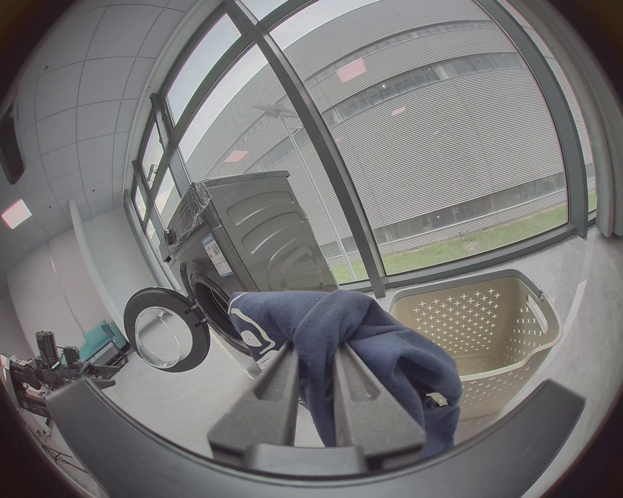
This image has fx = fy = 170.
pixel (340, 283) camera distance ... 124.5 cm
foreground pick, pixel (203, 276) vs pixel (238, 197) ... Pixel (238, 197)
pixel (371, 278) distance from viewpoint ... 93.9 cm
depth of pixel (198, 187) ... 33.1 cm
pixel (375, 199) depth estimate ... 90.6 cm
